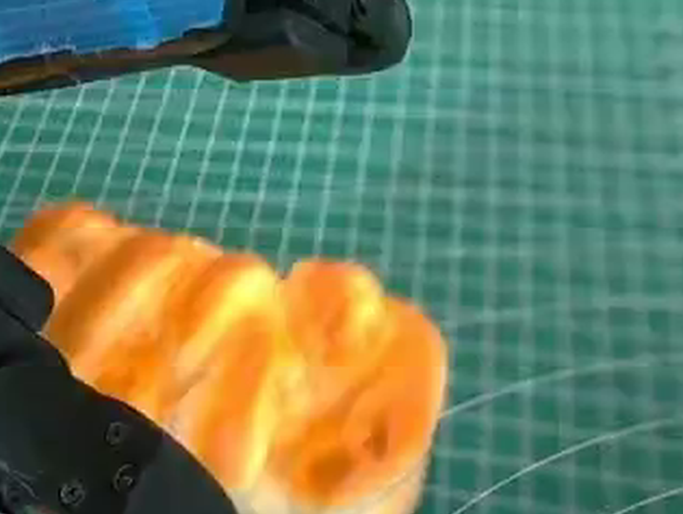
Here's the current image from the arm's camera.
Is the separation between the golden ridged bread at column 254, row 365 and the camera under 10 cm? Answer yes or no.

No

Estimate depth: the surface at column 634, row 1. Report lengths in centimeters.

In camera coordinates, the surface at column 634, row 1 has a depth of 30.1 cm.

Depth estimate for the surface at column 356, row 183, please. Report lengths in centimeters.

The surface at column 356, row 183 is at a depth of 26.1 cm.

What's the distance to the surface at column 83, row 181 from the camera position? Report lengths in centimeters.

The surface at column 83, row 181 appears at a camera distance of 25.9 cm.

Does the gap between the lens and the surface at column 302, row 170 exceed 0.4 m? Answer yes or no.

No

